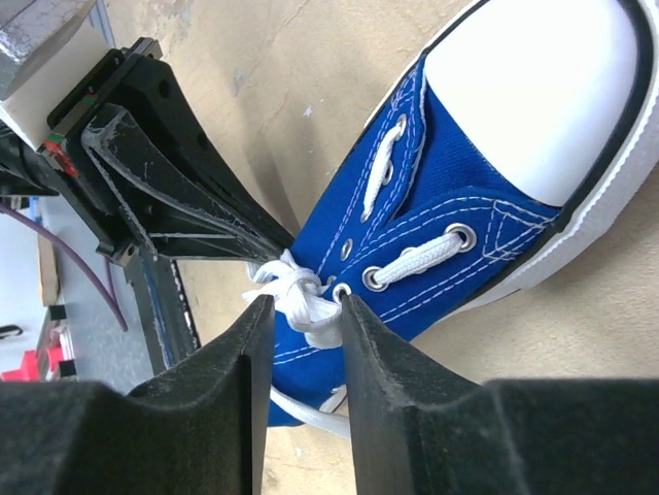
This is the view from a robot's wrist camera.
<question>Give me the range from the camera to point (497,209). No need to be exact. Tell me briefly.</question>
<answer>Depth: 0.13 meters.</answer>
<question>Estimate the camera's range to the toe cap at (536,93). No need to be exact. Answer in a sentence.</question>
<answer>The depth is 0.12 meters.</answer>
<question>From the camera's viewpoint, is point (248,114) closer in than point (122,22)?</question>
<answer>Yes</answer>
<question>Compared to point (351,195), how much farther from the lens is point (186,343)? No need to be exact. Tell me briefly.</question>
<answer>Close to 0.22 meters.</answer>
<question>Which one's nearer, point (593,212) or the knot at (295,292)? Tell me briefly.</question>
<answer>Point (593,212), it seems.</answer>
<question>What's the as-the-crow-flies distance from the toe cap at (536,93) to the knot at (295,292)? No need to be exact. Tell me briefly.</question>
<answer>About 0.11 meters.</answer>
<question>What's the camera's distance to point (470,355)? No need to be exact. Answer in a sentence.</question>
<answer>Point (470,355) sits about 0.19 meters away.</answer>
